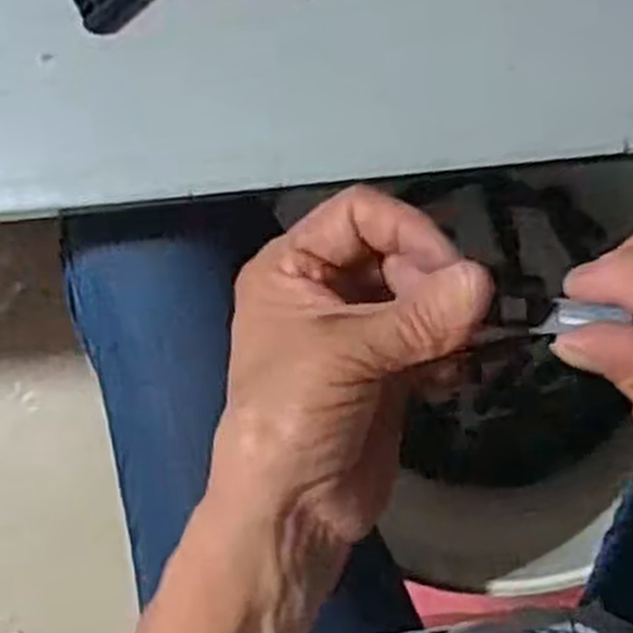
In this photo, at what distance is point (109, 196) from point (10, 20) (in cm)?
7.9

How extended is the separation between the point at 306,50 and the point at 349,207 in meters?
0.075

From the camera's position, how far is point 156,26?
0.356 m

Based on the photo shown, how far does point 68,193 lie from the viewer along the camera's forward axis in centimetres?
35.7

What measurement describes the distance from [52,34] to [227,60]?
69 millimetres

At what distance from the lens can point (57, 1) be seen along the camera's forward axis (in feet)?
1.181

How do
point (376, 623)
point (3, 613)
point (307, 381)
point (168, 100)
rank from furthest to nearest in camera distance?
1. point (3, 613)
2. point (376, 623)
3. point (168, 100)
4. point (307, 381)

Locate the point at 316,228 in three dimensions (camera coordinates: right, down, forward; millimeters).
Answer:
(0, -28, 313)

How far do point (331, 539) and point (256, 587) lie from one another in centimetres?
2.7

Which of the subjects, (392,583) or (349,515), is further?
(392,583)

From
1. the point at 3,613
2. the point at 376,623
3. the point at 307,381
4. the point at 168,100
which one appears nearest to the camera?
the point at 307,381

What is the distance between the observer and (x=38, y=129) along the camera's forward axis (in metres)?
0.361

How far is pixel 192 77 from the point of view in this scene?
1.163 feet

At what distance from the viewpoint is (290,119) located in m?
0.353

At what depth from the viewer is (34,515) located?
3.170 ft

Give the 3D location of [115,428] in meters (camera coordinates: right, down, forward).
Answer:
(-0.097, 0.054, 0.459)

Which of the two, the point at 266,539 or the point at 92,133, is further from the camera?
the point at 92,133

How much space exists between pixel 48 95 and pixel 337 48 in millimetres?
110

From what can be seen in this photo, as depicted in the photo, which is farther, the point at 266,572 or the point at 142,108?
the point at 142,108

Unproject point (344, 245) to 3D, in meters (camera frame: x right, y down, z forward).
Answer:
(0.009, -0.023, 0.311)

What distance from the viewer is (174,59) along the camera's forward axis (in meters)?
0.355

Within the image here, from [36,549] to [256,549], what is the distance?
753 millimetres

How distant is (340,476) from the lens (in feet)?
0.947
